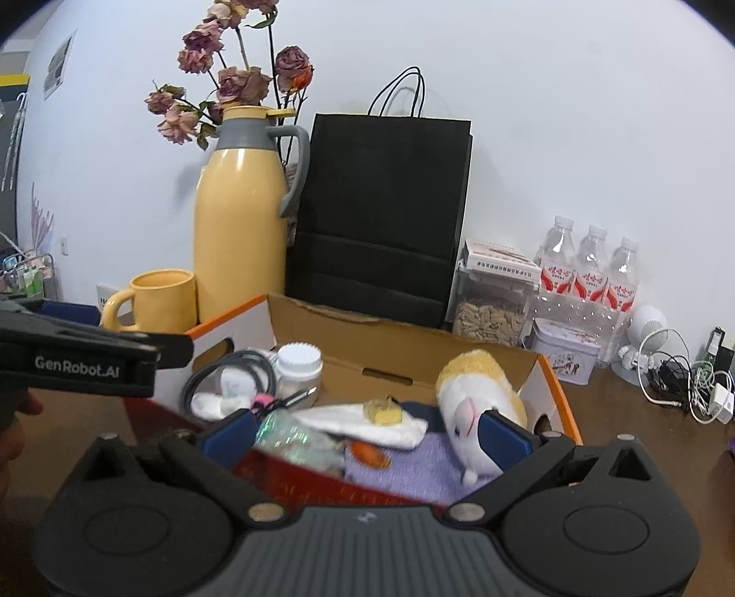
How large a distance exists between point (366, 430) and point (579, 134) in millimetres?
548

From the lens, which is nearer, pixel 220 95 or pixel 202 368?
pixel 202 368

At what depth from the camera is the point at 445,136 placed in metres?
0.393

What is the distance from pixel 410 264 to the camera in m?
0.472

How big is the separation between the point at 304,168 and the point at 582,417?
0.460 m

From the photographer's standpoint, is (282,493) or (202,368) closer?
(282,493)

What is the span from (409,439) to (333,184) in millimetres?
405

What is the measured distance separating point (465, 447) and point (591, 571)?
16.7 cm

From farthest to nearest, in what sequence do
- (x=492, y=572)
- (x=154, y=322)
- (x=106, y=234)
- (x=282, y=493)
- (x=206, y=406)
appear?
(x=106, y=234), (x=154, y=322), (x=206, y=406), (x=282, y=493), (x=492, y=572)

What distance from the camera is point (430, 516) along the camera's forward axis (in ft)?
0.174

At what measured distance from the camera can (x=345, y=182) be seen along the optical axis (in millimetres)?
475

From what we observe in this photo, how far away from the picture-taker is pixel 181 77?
0.601 metres

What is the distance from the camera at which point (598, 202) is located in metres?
0.435

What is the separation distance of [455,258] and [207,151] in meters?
0.613

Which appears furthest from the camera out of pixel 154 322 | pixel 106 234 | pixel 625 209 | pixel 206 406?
pixel 106 234

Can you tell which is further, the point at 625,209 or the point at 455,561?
the point at 625,209

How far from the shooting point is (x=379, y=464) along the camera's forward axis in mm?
199

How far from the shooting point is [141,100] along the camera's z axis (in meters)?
0.664

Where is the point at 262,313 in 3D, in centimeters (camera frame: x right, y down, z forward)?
(-12.1, -2.0, 38.1)

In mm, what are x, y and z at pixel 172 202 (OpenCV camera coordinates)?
(-500, -329, 727)

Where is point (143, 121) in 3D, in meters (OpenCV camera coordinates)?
(-0.647, -0.602, 0.684)

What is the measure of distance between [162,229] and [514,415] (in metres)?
0.914

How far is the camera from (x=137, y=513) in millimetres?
45
